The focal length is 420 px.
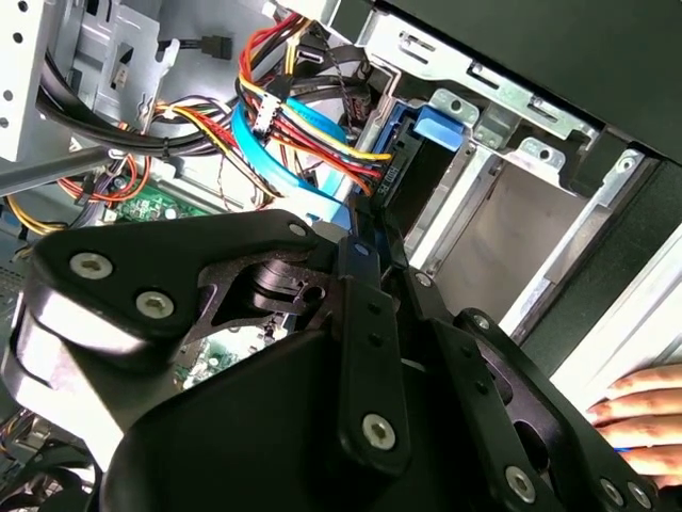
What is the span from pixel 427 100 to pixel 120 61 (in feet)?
0.61

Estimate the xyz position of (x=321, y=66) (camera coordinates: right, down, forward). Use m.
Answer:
(-0.010, -0.100, 0.225)

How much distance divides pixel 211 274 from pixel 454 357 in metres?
0.06

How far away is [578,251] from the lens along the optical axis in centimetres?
14.8

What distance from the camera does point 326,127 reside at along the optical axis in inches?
7.73

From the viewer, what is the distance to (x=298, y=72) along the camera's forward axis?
225 millimetres

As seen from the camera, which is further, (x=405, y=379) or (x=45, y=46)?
(x=45, y=46)

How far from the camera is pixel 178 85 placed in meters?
0.29

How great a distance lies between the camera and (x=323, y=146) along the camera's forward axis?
15.2 cm

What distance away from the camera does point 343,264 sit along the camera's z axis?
0.11 metres

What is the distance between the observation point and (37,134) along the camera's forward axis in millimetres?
211

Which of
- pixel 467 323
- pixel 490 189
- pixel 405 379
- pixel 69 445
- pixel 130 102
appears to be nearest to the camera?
pixel 405 379

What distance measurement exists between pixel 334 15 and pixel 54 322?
0.369ft

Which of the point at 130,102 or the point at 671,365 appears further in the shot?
the point at 671,365

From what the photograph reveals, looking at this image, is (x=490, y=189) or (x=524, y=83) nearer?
(x=524, y=83)

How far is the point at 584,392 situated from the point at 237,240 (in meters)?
0.39

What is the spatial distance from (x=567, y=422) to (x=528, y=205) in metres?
0.16

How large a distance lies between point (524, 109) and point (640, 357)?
32.4 centimetres

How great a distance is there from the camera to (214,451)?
0.191 feet

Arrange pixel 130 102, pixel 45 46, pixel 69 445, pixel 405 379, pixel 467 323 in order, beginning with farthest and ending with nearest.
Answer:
pixel 69 445 → pixel 130 102 → pixel 45 46 → pixel 467 323 → pixel 405 379

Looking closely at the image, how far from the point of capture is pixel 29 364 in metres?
0.07

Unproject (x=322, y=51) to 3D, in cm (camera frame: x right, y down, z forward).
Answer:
(-0.9, -10.5, 21.8)

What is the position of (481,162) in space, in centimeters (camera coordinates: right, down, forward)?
(5.2, -3.3, 15.4)
